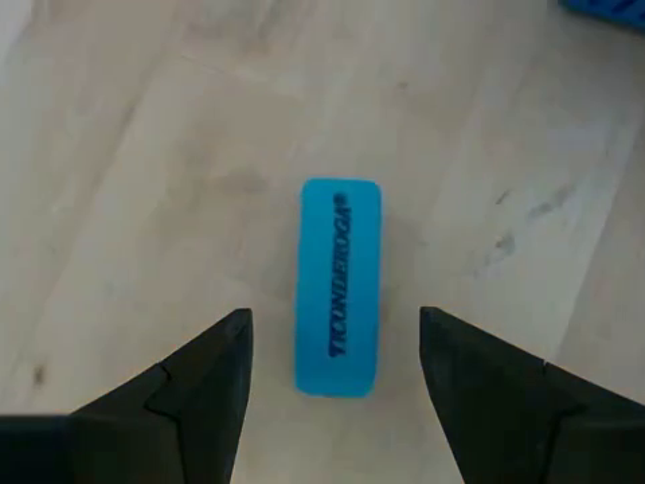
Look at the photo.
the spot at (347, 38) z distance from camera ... 13 centimetres.
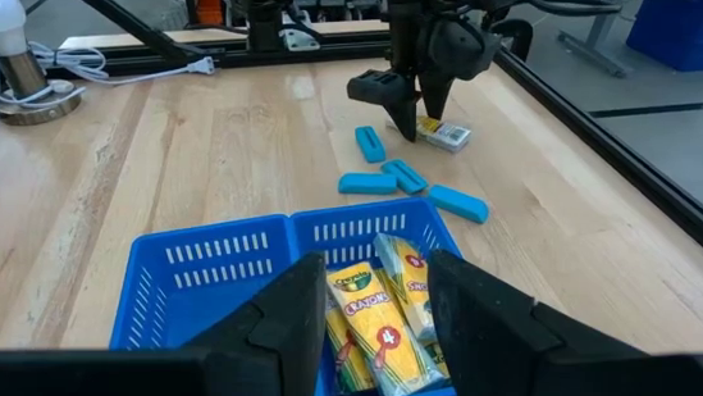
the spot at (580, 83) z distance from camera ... 261 centimetres.
